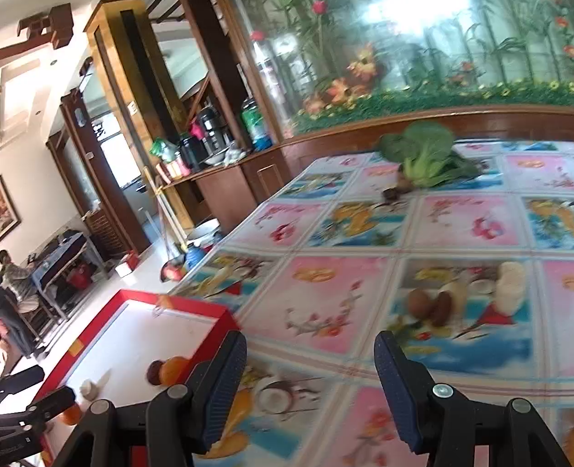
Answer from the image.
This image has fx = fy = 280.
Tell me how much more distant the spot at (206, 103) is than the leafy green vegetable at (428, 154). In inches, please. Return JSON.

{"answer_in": 58.9}

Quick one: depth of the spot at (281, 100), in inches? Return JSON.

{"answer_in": 54.2}

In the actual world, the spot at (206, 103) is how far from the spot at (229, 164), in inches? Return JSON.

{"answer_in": 30.2}

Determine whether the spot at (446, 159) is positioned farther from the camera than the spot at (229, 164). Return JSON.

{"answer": false}

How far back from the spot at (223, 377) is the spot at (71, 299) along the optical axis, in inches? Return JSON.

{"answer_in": 110.3}

